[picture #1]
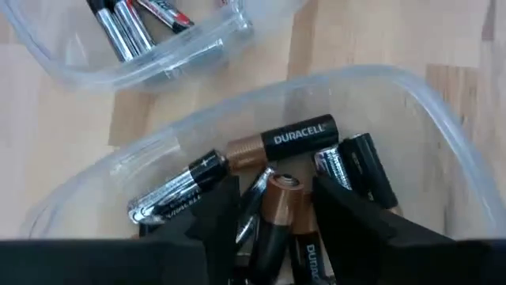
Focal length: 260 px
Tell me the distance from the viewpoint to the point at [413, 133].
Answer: 13.2 cm
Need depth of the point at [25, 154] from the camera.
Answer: 15.9 cm
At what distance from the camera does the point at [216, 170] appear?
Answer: 12.1 cm
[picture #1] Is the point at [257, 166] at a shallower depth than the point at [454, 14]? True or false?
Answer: true
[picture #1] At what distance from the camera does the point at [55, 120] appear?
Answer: 15.9 cm
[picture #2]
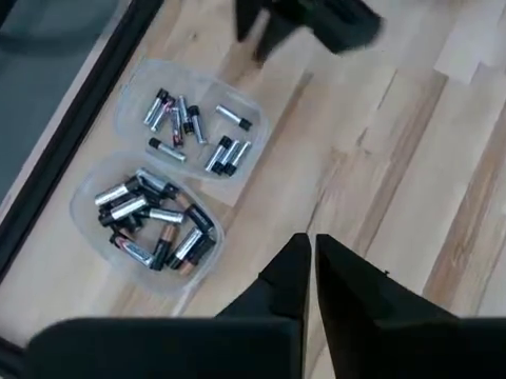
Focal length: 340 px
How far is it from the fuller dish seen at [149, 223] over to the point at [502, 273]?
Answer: 40.6 cm
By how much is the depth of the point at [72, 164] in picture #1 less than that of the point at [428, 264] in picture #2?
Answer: 21.2 cm
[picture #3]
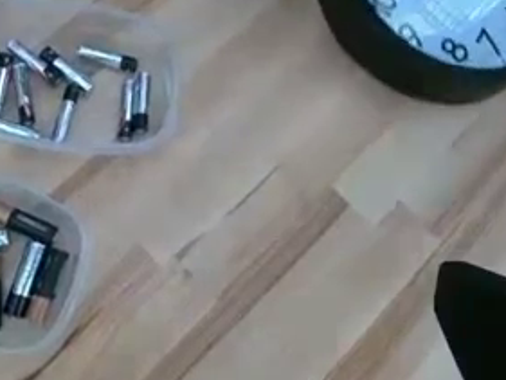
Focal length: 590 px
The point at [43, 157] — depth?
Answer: 41.3 cm
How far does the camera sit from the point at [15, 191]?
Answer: 39.9 cm
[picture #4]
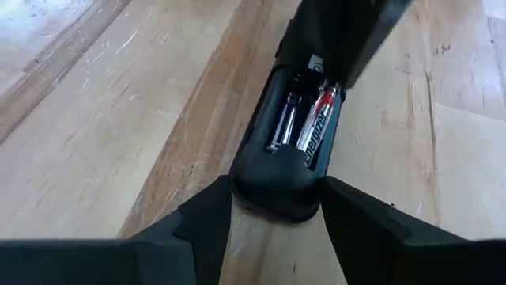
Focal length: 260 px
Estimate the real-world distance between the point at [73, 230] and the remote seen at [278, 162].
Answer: 9.1 cm
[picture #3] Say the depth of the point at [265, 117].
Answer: 47.9 cm
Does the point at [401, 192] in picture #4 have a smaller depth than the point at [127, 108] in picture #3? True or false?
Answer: true
